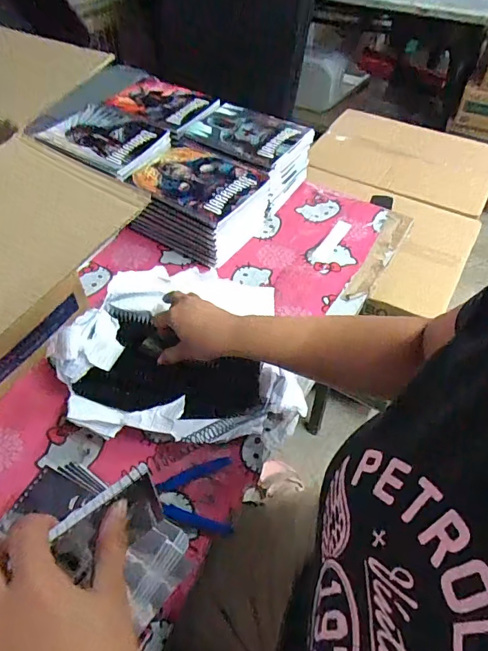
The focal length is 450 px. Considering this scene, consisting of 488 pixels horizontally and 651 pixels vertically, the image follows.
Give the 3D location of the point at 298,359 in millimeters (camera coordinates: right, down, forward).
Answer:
(60, 37, 489)

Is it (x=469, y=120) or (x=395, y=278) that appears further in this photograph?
(x=469, y=120)

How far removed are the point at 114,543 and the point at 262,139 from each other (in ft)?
2.359

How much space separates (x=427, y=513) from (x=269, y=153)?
696mm

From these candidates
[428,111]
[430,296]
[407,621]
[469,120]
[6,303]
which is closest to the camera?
[407,621]

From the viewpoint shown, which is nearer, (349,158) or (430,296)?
(430,296)

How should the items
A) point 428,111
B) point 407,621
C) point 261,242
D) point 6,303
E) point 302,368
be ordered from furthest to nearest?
1. point 428,111
2. point 261,242
3. point 302,368
4. point 6,303
5. point 407,621

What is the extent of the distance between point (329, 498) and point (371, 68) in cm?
241.5

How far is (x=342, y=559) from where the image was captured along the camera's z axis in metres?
0.242

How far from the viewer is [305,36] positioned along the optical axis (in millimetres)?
1937

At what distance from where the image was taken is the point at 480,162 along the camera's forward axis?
132.8 centimetres

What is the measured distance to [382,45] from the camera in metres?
2.033

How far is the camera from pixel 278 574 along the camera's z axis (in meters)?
0.518

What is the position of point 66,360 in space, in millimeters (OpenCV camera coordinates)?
(-221, 43, 556)

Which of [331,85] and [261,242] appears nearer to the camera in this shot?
[261,242]

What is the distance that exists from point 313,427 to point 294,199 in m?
0.755

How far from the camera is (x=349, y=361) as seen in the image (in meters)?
0.473

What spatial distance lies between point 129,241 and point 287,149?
321mm

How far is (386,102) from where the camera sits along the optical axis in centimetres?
245.1

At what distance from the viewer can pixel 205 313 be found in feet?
1.749

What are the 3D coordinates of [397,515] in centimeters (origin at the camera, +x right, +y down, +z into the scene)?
(7.9, 9.8, 23.1)

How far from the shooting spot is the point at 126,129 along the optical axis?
814 millimetres

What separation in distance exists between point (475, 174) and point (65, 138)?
44.43 inches
